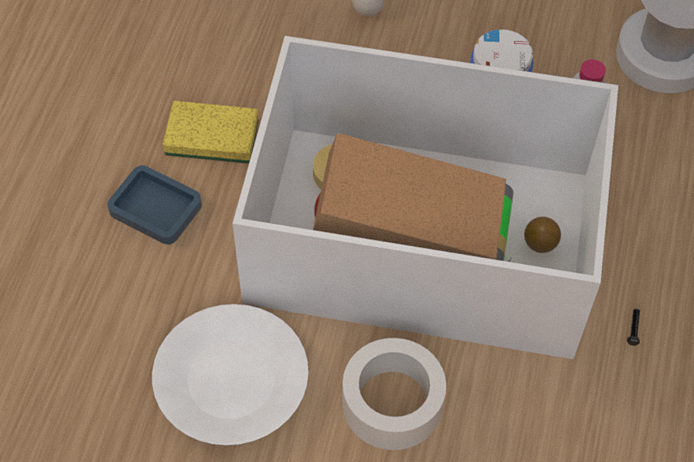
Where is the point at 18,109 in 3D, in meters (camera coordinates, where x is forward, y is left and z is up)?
(1.605, 0.415, 0.154)

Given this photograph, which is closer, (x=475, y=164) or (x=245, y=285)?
(x=245, y=285)

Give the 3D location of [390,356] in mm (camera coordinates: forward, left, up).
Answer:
(1381, -47, -136)

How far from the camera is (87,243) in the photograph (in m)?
1.499

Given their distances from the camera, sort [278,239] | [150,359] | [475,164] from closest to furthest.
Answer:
[278,239], [150,359], [475,164]

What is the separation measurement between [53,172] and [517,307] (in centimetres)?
59.7

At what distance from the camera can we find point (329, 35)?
1676 mm

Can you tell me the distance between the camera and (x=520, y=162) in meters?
1.558

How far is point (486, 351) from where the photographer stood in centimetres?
142.8

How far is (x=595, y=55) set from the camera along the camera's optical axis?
1.662 m

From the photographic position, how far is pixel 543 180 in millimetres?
1551

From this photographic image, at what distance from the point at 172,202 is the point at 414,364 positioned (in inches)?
14.43

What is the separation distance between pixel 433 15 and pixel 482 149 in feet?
0.801

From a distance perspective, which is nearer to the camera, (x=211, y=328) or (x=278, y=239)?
(x=278, y=239)

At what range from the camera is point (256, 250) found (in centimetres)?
135.2

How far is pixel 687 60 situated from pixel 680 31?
0.061m

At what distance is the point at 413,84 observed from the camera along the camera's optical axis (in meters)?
1.471
